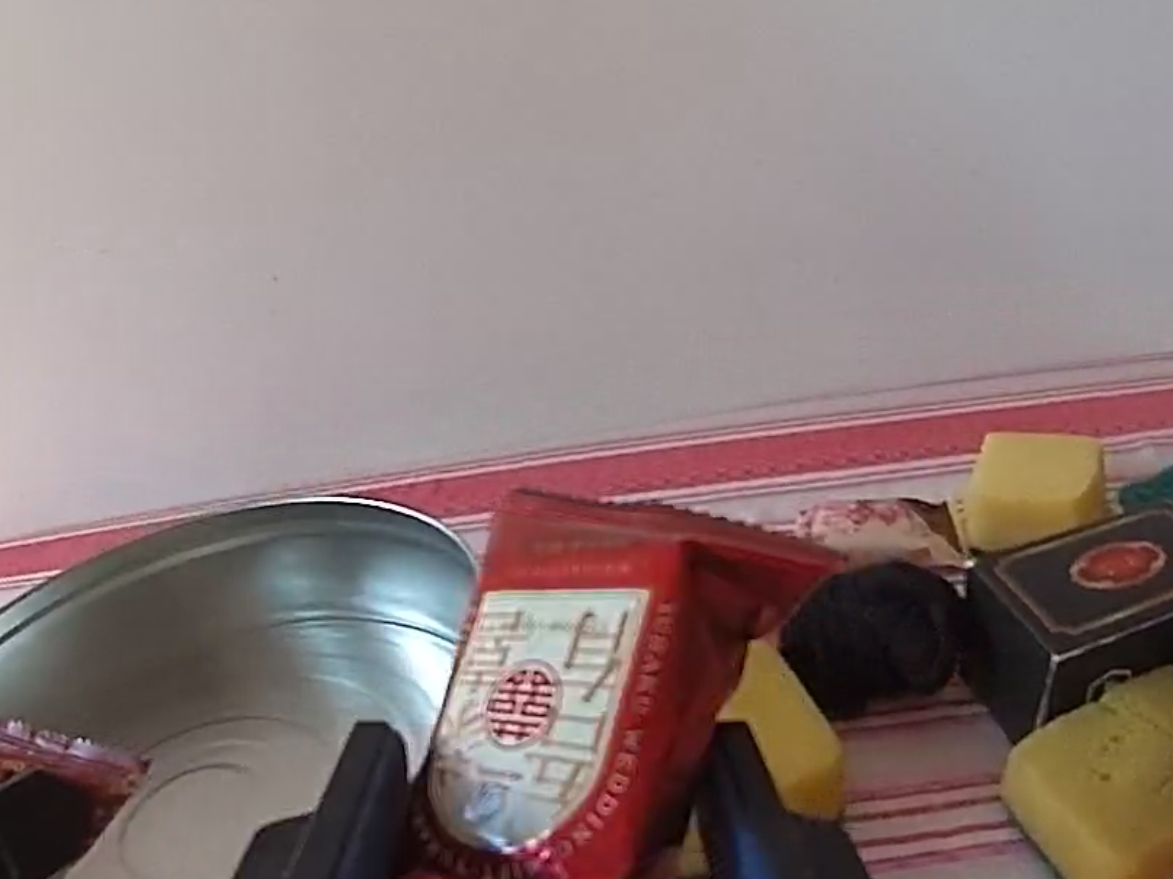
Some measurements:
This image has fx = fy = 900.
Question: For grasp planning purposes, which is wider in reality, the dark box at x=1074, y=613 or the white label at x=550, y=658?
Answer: The dark box.

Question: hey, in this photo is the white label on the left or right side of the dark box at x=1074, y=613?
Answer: Left.

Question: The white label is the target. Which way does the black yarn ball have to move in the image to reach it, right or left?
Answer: Left.

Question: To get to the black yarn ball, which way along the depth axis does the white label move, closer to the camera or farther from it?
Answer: Farther.

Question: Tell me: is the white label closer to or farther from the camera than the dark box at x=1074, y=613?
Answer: Closer.

